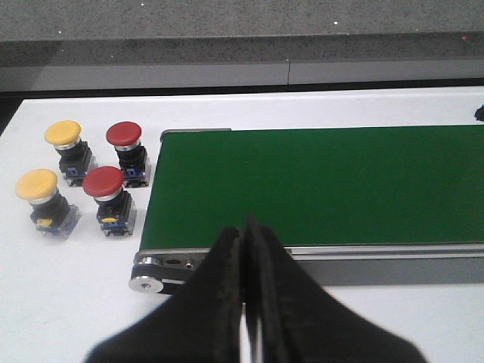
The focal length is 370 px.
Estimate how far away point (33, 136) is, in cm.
51.9
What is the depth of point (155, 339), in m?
0.06
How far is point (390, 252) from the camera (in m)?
0.31
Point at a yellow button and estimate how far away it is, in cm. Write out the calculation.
Location: (38, 184)
Edge pixels: (17, 184), (56, 184)
Size in the image = 56 − 17 = 39 px
Actual size ≈ 3.7 cm
Distance = focal length × actual size ÷ size in the image = 370 × 3.7 ÷ 39 = 35.1 cm
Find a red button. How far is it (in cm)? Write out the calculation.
Location: (123, 134)
Edge pixels: (107, 133), (141, 133)
Size in the image = 141 − 107 = 34 px
Actual size ≈ 3.7 cm
Distance = focal length × actual size ÷ size in the image = 370 × 3.7 ÷ 34 = 40.3 cm
